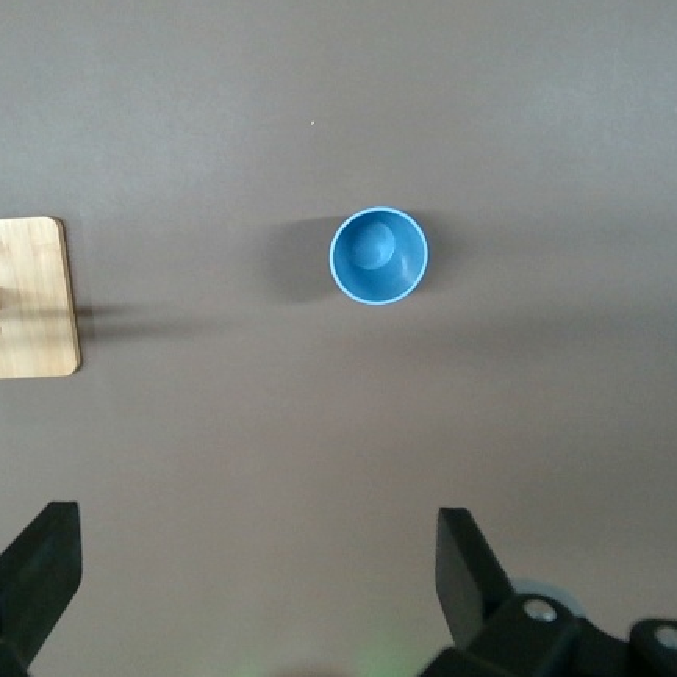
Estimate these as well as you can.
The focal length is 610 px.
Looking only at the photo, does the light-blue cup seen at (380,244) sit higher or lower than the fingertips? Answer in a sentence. In the photo, the light-blue cup seen at (380,244) appears higher than the fingertips.
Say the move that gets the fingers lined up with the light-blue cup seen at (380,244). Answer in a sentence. Lining up the fingers on the light-blue cup seen at (380,244) means moving them 9.0 centimeters to the right and 9.1 centimeters up.
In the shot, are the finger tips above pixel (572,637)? Yes.
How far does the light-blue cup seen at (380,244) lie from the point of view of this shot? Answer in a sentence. The range from the camera to the light-blue cup seen at (380,244) is 58.4 centimeters.
